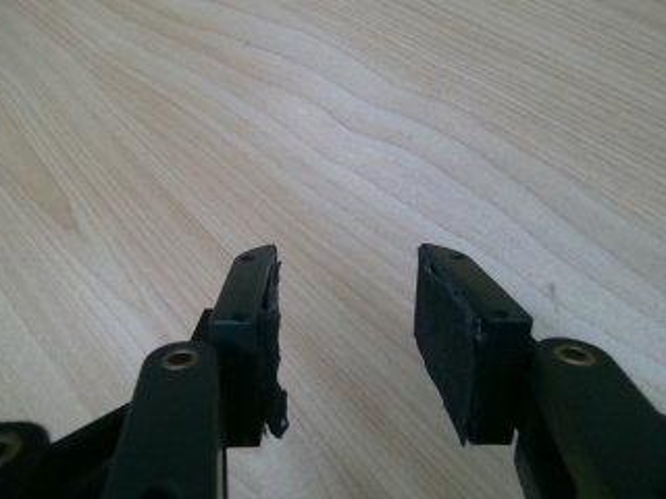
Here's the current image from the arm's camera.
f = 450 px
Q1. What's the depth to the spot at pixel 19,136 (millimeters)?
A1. ~206 mm

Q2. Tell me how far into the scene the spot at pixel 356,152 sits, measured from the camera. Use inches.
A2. ~7.1 in

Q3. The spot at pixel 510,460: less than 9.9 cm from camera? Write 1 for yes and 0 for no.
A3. 0

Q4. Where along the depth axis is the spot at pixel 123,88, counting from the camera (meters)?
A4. ~0.208 m

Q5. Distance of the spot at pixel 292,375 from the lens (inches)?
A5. ~6.0 in

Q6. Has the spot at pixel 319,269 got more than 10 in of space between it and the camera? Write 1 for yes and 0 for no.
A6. 0

